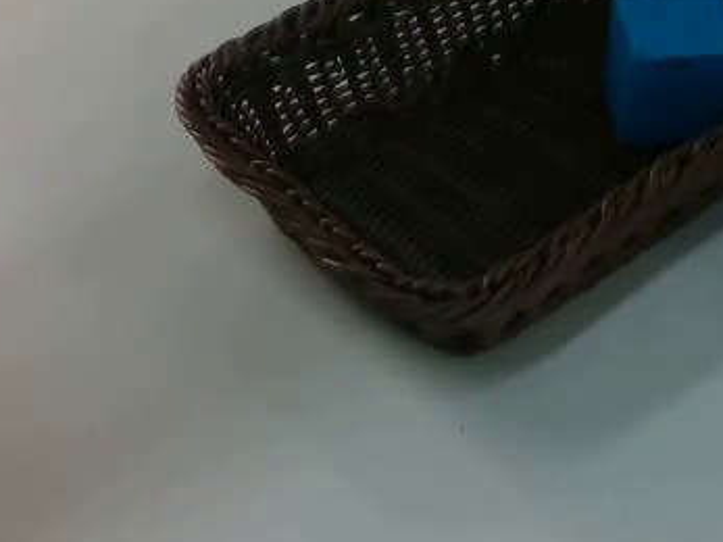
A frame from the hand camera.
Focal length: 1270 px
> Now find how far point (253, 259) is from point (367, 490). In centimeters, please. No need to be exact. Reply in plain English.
Measured in 3D, the distance from point (367, 490) to point (253, 259) is 14 centimeters.
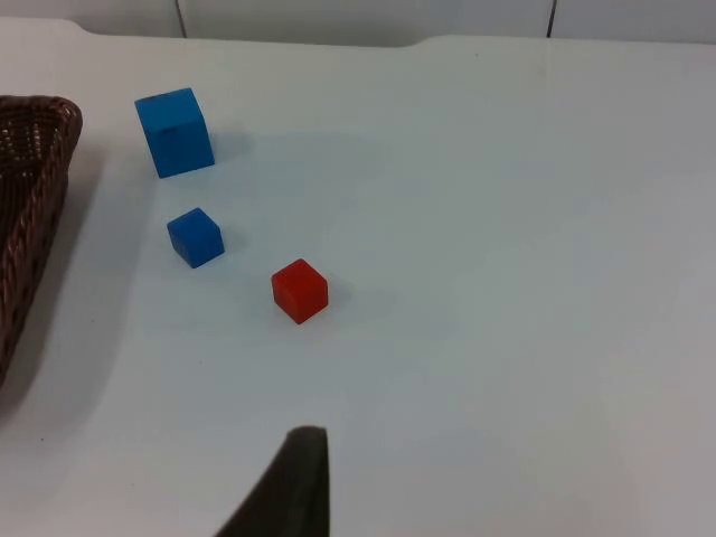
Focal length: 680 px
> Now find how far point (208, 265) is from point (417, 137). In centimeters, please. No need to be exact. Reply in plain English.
Measured in 3D, the distance from point (417, 137) to point (208, 265) is 23 centimeters.
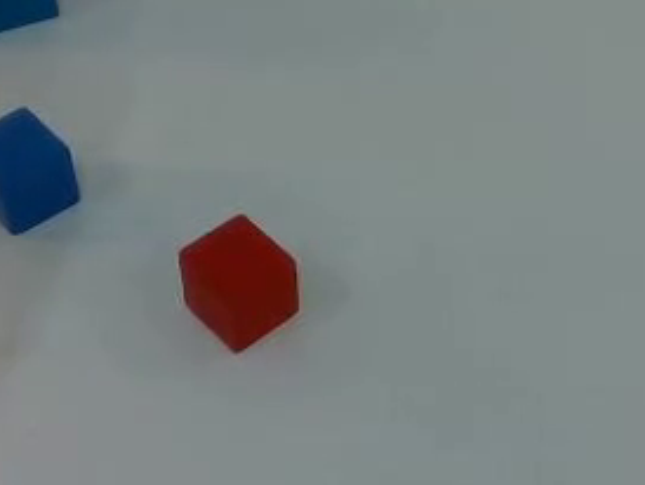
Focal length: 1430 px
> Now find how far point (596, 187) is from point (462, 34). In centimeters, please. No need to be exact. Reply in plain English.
Measured in 3D, the distance from point (462, 34) to point (596, 187) is 10 centimeters.
